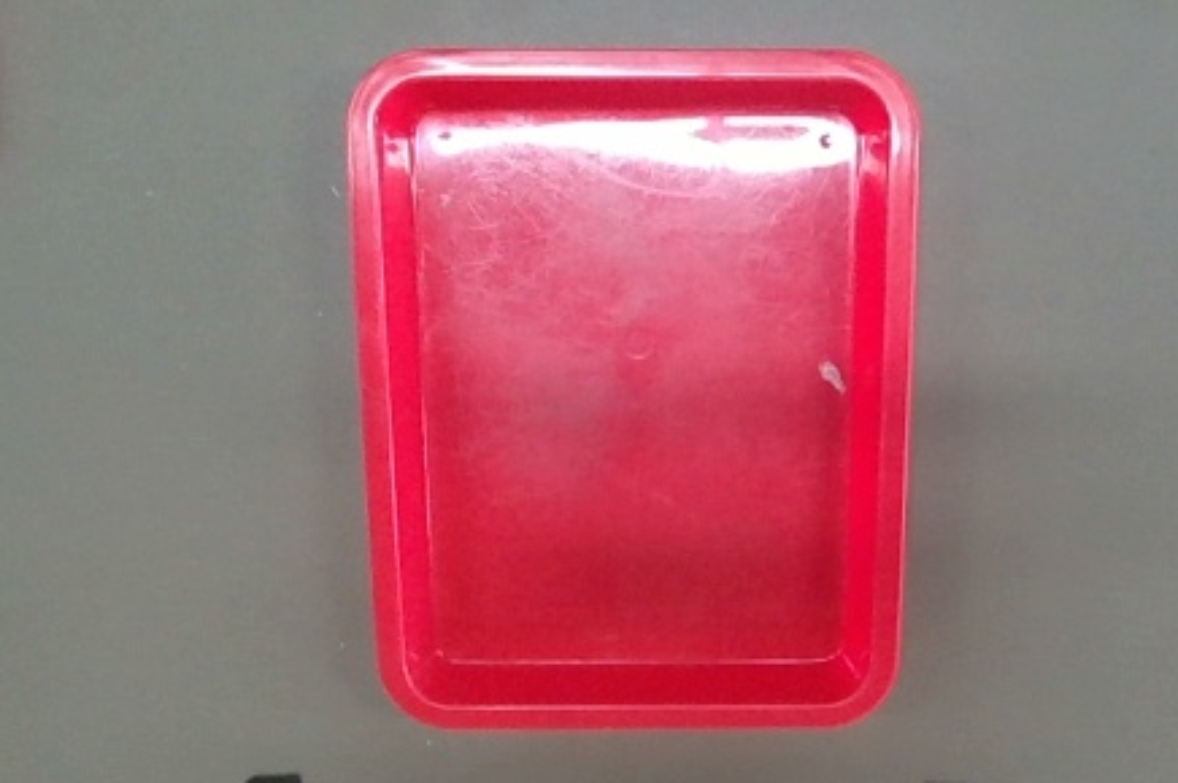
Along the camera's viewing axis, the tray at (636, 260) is 51.9 centimeters out.
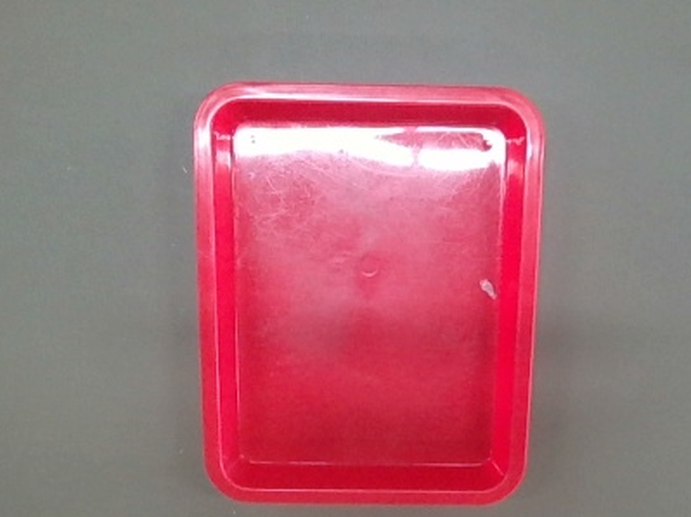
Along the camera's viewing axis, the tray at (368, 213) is 54.1 centimeters out.
